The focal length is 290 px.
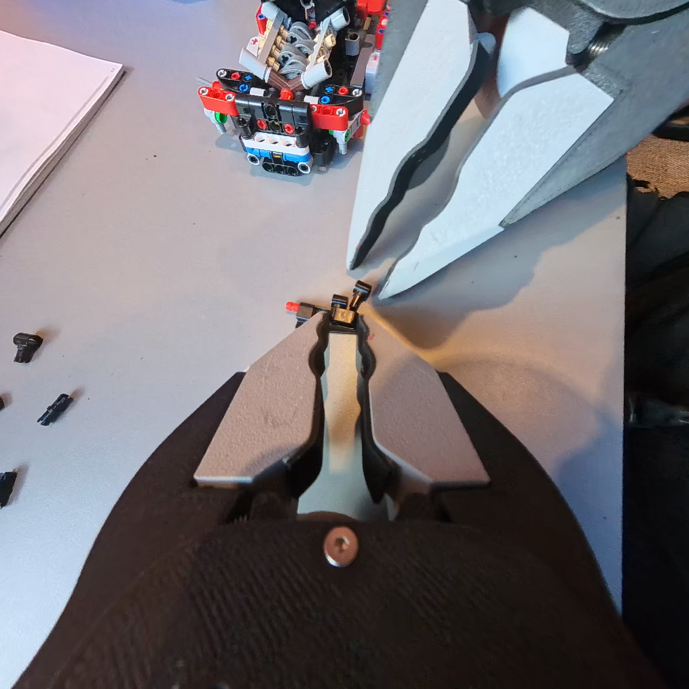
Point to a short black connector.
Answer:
(360, 294)

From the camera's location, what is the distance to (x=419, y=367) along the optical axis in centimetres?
9.8

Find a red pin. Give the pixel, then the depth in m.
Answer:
[293,306], 0.154 m

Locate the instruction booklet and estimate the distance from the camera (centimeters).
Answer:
(45,112), 19.6 centimeters

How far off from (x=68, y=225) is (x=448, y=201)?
21.9 cm

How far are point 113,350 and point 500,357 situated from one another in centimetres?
20.5

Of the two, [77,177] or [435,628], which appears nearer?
[435,628]

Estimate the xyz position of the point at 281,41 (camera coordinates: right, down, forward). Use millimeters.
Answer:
(-36, -173, 165)

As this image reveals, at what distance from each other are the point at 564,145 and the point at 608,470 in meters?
0.140

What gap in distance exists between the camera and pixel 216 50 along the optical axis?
211 millimetres

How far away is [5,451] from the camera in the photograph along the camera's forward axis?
0.473ft

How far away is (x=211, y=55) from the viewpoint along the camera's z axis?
0.209 meters

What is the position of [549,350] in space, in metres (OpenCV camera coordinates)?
(0.106, 0.003, 0.150)

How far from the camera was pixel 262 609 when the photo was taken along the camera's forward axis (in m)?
0.043

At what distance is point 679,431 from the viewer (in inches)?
5.79

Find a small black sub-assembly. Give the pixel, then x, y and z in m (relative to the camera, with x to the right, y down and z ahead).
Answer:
[341, 315], at (-0.002, -0.015, 0.150)

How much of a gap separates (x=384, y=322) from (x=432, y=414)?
83mm

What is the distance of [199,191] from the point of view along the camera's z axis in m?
0.181

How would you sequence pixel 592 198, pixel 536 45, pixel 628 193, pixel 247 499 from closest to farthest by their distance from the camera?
pixel 247 499
pixel 536 45
pixel 592 198
pixel 628 193

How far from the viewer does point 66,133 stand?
0.190 metres

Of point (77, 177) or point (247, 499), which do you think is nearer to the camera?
point (247, 499)
